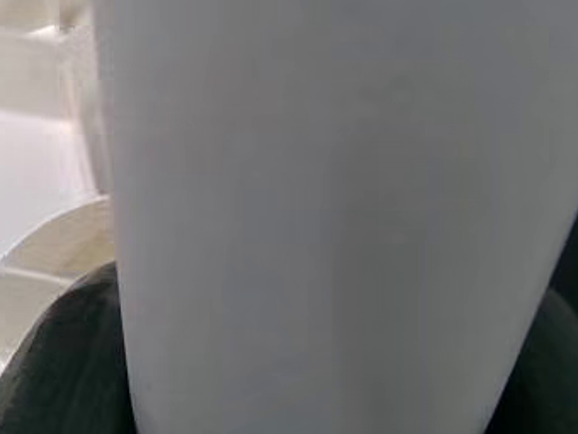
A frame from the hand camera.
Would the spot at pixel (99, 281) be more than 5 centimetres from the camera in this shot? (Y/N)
Y
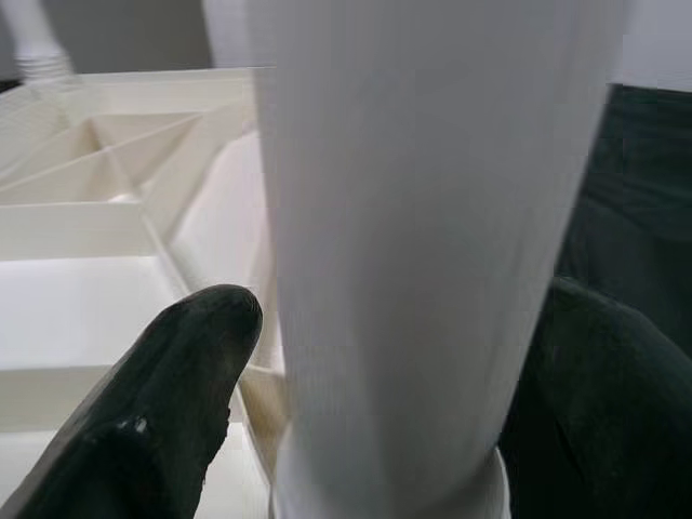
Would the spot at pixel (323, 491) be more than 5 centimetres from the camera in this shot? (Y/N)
Y
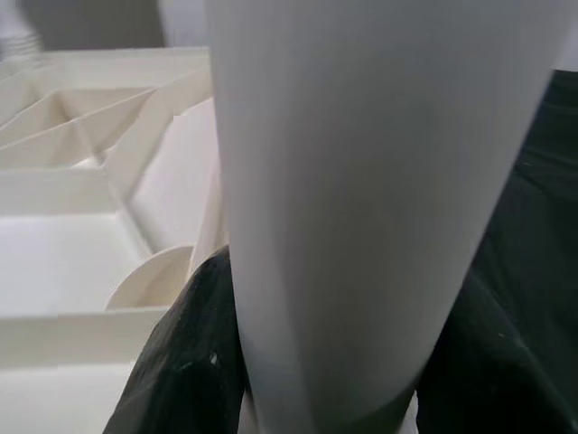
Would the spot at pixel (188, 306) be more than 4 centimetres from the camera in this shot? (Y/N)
Y
